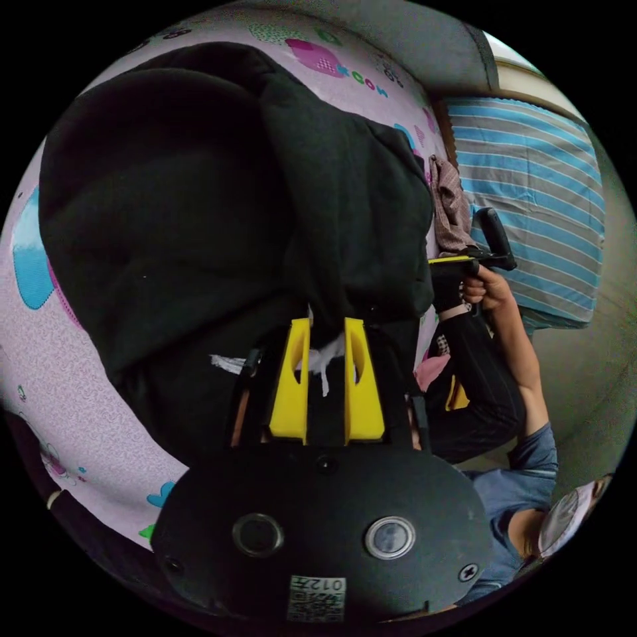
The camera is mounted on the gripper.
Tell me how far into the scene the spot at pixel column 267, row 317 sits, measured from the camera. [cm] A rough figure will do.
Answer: 21cm, roughly.
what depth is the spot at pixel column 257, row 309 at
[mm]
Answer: Roughly 199mm from the viewpoint.
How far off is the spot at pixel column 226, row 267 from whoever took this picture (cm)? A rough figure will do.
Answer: The spot at pixel column 226, row 267 sits about 15cm away.
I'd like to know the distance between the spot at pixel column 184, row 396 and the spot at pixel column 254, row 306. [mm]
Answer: approx 130mm
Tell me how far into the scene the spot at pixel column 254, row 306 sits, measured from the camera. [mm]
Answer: Around 195mm.
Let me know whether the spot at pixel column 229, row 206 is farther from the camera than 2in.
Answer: Yes
